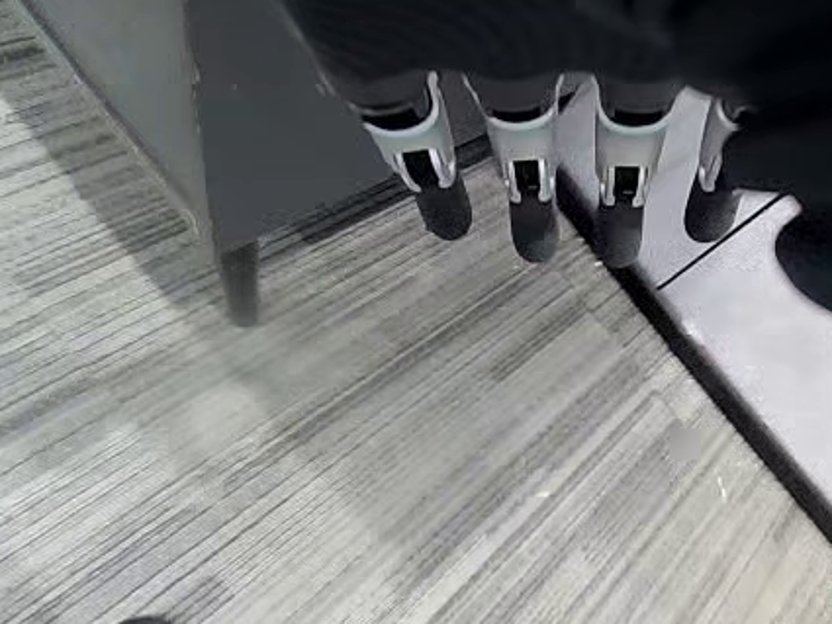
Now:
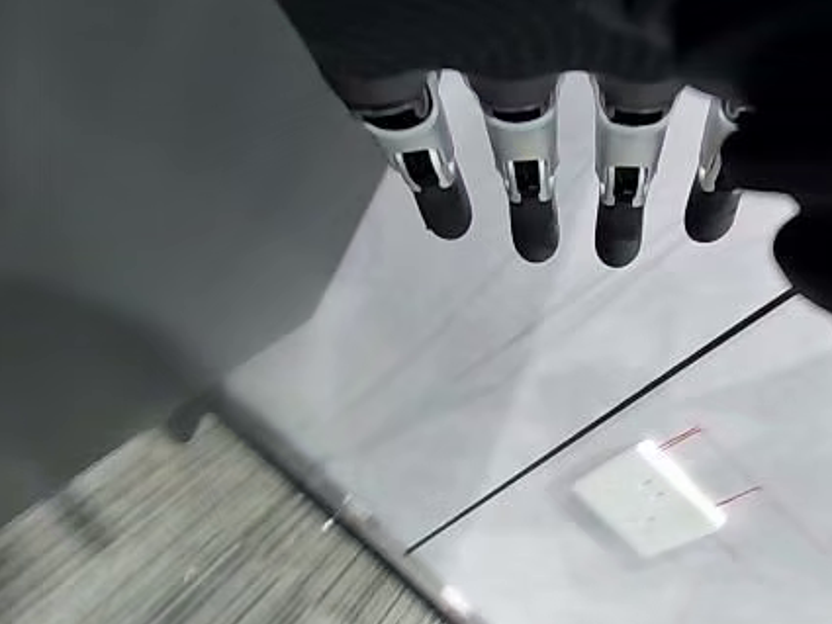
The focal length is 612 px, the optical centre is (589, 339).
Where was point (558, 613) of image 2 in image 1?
[766, 327]
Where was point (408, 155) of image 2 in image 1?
on the gripper
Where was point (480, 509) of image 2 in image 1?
hidden
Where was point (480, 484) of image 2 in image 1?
hidden
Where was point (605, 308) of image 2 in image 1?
out of view
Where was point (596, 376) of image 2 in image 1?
out of view
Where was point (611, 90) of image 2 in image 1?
on the gripper
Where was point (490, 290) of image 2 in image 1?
hidden
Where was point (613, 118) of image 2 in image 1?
on the gripper
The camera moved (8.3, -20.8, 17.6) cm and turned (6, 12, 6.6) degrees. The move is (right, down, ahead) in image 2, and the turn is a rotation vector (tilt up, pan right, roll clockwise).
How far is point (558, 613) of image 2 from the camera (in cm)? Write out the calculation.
Same point in image 1: (766, 327)
Lens distortion: small
Without the rotation = (766, 327) rotated by (-6, -12, -6.6) degrees = (635, 378)
Shift in y = 378 - 613 = -235 px
Pixels from centre = 378 - 339 = 39 px
Depth = (focal length * move down - pixels from centre * move ahead) / shift = (612 * (-20.8) - 39 * 17.6) / (-235) = (-12729.6 - 686.4) / (-235) = -13416 / (-235) = 57.1 cm
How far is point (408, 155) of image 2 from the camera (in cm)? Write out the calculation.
Same point in image 1: it moves with the camera, so can't triangulate
Estimated depth ~ 13.0 cm
